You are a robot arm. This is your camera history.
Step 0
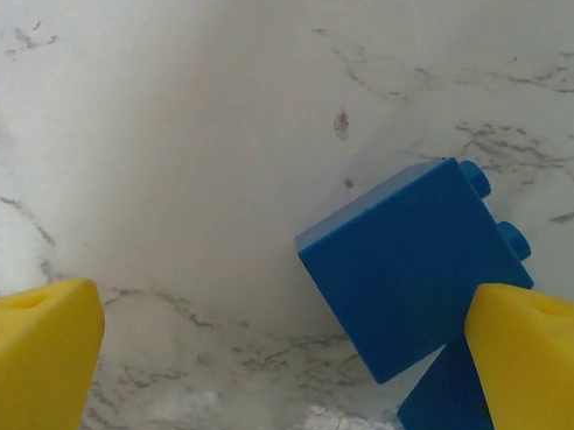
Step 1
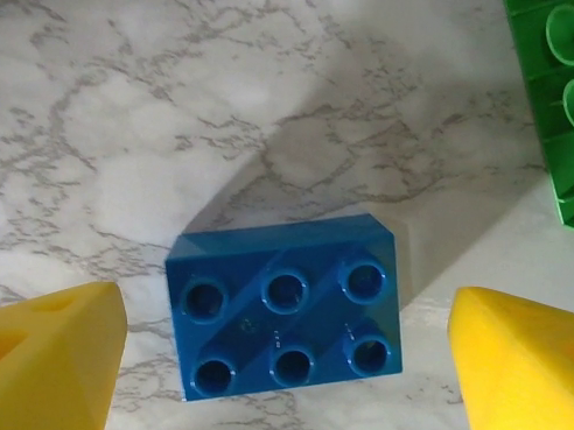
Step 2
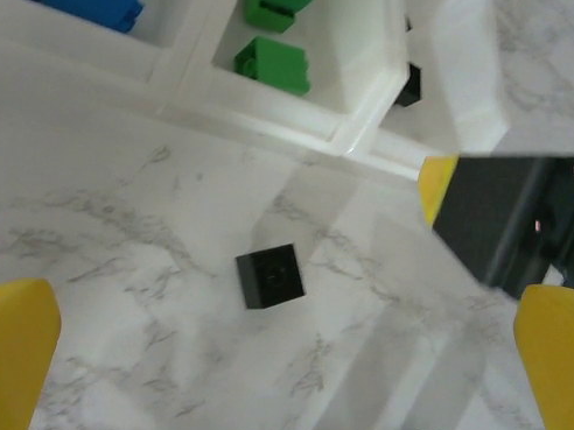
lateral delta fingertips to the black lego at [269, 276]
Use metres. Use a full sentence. The left/right gap between the gripper fingers and the black lego at [269, 276] measures 0.010 m left.
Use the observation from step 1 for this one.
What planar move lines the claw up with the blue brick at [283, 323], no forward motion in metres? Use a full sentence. Before approaching the blue brick at [283, 323], the arm must first move 0.000 m left and 0.001 m down.
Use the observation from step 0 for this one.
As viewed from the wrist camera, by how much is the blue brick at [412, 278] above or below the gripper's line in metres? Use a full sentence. In the tool frame, the up-or-down offset from the tool line to the blue brick at [412, 278] is 0.005 m up.
